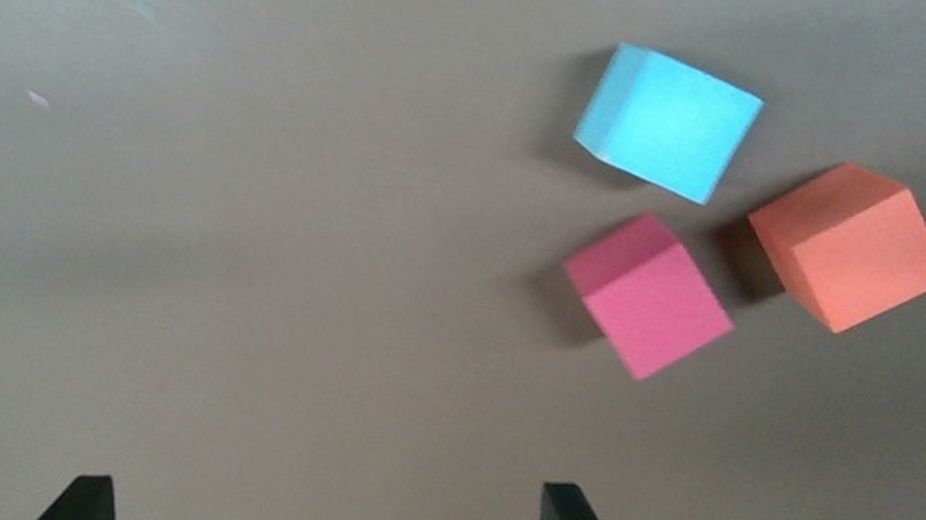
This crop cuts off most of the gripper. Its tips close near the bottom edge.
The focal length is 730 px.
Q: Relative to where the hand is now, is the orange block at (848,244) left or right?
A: Right.
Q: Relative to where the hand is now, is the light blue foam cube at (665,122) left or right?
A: Right.
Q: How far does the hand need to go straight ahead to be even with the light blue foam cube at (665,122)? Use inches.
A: 8.2 in.
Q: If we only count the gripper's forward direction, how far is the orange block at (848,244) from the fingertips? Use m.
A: 0.212 m.
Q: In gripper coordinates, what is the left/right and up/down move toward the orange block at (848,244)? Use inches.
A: Right 10.0 in, then up 1.7 in.
